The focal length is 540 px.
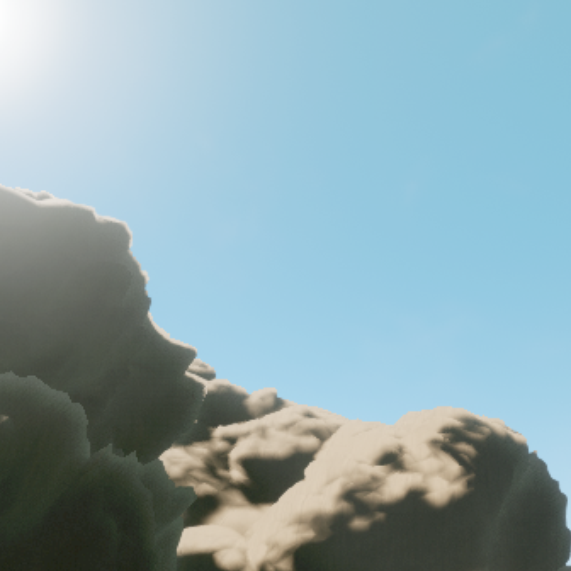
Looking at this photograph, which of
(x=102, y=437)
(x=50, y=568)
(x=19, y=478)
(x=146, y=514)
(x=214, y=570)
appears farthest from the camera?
(x=214, y=570)

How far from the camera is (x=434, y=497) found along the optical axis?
75217 mm

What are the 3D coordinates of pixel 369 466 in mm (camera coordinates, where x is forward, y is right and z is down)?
(81847, 11344, 26085)

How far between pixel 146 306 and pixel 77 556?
3319 centimetres

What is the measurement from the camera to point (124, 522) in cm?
1718

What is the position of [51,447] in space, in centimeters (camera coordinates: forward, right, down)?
(1560, -706, 487)

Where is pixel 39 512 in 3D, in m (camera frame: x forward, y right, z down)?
(15.36, -7.29, 6.69)

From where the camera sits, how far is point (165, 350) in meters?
50.1

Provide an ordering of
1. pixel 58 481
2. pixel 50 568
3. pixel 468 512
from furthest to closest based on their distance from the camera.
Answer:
1. pixel 468 512
2. pixel 58 481
3. pixel 50 568

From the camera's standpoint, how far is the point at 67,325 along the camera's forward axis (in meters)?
35.7

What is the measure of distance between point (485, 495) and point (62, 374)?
65.9 m

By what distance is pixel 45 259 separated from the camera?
3322 cm

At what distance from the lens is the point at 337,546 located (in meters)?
73.3

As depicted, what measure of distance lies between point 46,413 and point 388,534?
66.7 metres

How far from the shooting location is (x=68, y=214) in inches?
1510

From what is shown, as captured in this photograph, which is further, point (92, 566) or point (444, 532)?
point (444, 532)

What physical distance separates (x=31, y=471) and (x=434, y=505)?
227ft

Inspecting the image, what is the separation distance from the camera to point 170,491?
23795mm

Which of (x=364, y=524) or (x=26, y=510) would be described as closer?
(x=26, y=510)

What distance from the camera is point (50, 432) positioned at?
15564 millimetres

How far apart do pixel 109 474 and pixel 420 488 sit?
222ft

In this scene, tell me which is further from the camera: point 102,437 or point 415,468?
point 415,468

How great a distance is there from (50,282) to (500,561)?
77395 mm
